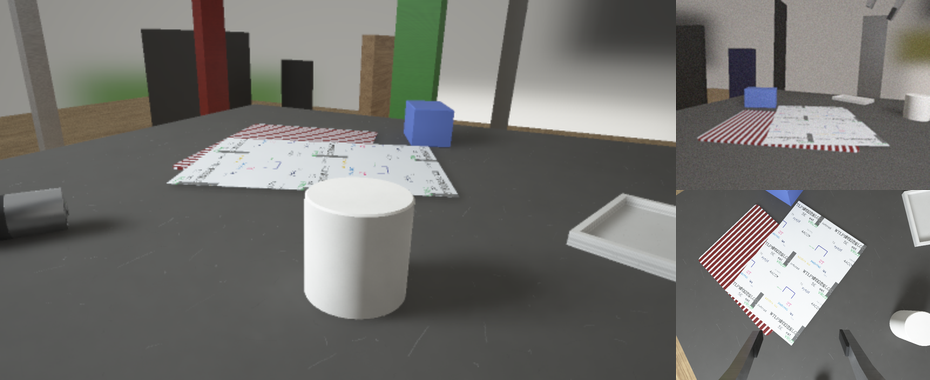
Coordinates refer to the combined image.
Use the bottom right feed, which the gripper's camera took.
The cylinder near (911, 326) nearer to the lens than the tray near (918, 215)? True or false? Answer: True
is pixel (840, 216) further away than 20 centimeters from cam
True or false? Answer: True
